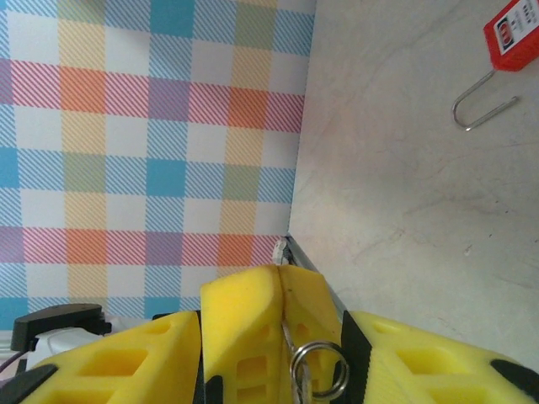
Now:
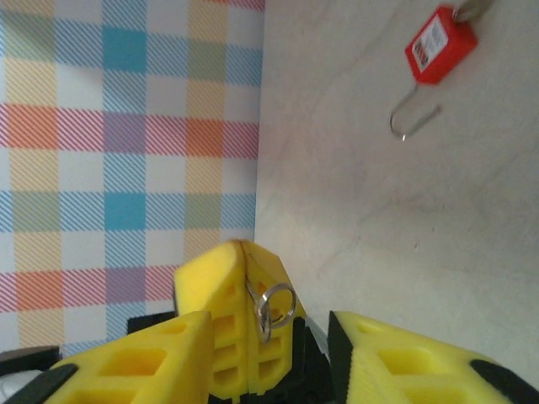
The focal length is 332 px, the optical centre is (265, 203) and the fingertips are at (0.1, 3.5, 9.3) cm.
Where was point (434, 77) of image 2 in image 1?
[517, 62]
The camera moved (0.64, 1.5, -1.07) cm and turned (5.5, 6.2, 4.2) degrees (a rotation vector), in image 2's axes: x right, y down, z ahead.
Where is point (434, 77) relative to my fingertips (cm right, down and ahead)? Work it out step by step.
Same point in image 1: (517, 62)
Lens distortion: small
With the camera's turn undone = (517, 62) rotated by (-5.5, -6.2, -4.2) degrees = (449, 92)
Disparity in x = 449 - 434 = 15 px
Pixels from centre = 449 - 265 = 184 px
Depth = (focal length * move right - pixels from centre * move ahead) / disparity = (332 * 0.64 - 184 * (-1.07)) / 15 = (212.48 - (-196.88)) / 15 = 409.36 / 15 = 27.3 cm
Right of the camera ≈ 14.1 cm
Down from the camera ≈ -10.5 cm
Offset = (right, down, depth) - fingertips = (14.1, -10.5, 27.3) - (0.1, 3.5, 9.3) = (14.0, -14.0, 18.0) cm
Is that point where the fingertips would close? no
